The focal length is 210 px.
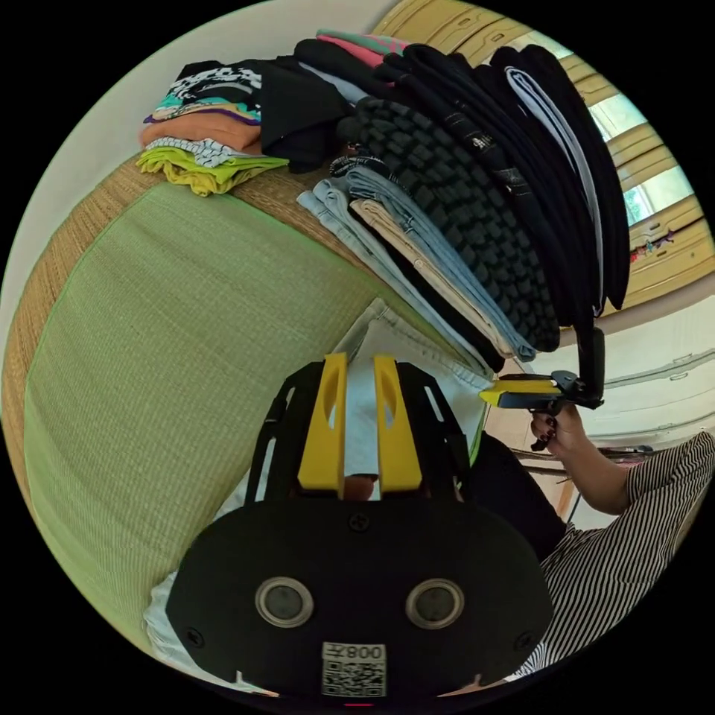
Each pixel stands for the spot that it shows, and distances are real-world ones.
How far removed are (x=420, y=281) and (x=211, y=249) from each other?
0.955ft

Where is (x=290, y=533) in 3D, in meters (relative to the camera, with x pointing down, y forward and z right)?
(0.045, 0.043, -0.019)

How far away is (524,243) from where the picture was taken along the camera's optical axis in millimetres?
161

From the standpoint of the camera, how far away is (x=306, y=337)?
0.243 meters

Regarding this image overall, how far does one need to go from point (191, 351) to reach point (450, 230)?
312 millimetres

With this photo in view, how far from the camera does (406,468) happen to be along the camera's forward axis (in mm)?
67

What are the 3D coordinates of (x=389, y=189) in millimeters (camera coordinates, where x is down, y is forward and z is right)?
(-199, 189, 32)

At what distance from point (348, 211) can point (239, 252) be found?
0.513 ft

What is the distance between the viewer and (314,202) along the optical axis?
255mm

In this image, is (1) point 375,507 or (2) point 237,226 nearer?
(1) point 375,507

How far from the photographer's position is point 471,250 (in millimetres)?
199

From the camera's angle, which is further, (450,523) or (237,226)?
(237,226)

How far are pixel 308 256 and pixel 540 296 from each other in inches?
12.11

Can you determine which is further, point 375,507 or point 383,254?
point 383,254

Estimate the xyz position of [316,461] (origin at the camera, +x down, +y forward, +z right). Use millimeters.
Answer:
(34, 68, -16)

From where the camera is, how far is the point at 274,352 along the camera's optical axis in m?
0.227

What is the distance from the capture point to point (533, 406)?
22.6cm

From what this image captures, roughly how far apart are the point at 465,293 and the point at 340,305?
0.167 m

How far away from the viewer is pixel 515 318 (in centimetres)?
23.1

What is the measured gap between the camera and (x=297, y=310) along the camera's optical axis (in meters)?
0.245

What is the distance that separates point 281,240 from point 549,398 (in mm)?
426
